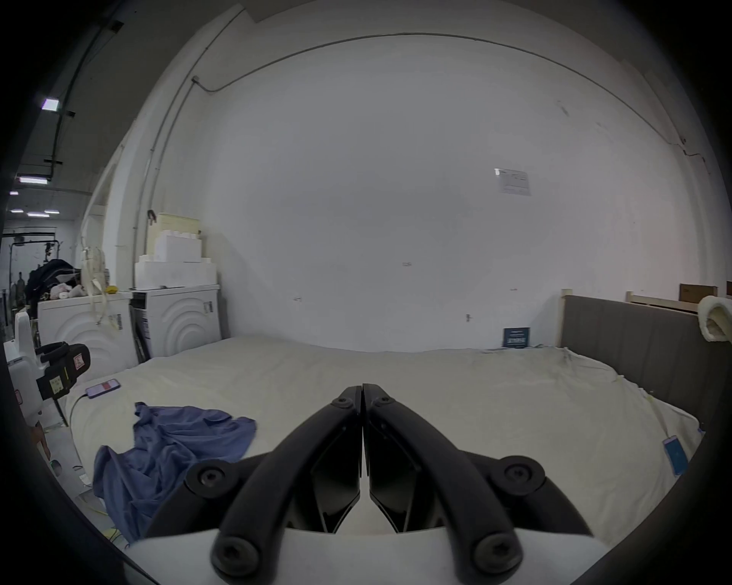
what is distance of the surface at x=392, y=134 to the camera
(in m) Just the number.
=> 1.07
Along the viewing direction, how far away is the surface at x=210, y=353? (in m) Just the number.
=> 0.87
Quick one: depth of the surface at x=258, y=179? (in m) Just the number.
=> 1.26
